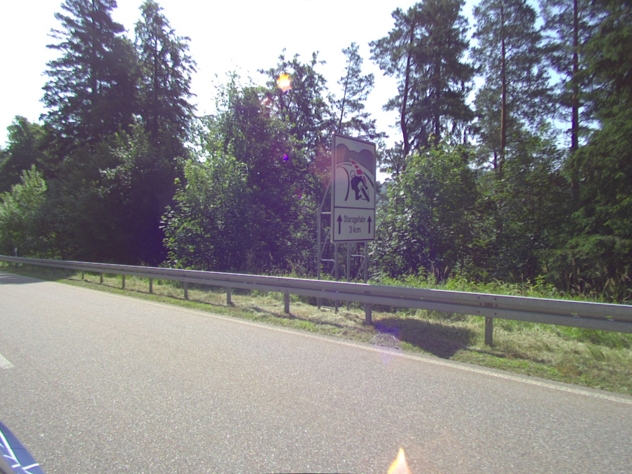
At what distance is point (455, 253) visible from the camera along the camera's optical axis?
13747 millimetres

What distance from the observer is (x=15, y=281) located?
1678 centimetres

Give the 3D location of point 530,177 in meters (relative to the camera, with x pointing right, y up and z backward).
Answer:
(10.14, 2.71, -18.70)

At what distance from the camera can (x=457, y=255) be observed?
49.8 feet

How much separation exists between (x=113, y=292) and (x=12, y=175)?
71.5 meters

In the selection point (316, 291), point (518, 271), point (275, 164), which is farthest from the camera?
point (275, 164)

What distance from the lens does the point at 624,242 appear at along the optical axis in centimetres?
1183

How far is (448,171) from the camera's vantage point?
14192mm

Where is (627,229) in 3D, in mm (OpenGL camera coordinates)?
(9151, 217, -11659)

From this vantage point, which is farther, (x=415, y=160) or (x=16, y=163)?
(x=16, y=163)

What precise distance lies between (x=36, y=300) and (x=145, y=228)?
14.5 meters

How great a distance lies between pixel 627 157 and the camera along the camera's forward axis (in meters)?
11.8

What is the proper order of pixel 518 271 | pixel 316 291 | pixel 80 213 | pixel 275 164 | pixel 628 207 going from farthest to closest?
1. pixel 80 213
2. pixel 275 164
3. pixel 518 271
4. pixel 628 207
5. pixel 316 291

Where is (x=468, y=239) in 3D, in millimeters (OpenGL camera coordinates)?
(6006, -97, -15589)

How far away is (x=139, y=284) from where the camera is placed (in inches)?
526

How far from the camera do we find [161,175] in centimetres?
2496

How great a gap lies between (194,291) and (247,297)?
6.23 ft

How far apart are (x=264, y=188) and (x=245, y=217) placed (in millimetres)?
4325

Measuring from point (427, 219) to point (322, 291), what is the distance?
8439 millimetres

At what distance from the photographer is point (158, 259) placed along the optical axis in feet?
91.7

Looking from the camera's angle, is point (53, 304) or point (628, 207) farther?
point (628, 207)

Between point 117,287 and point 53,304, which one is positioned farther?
point 117,287

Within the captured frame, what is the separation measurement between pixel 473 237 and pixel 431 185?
7.18ft
